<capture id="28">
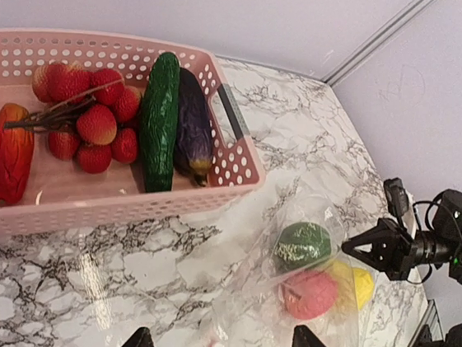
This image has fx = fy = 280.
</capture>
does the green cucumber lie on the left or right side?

Left

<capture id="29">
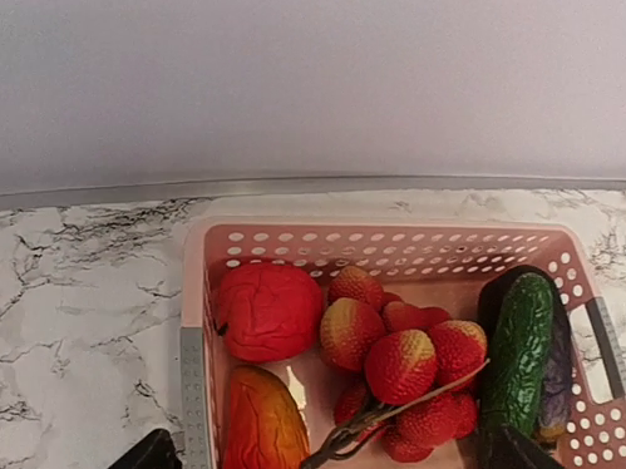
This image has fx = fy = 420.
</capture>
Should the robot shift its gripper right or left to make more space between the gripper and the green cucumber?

Left

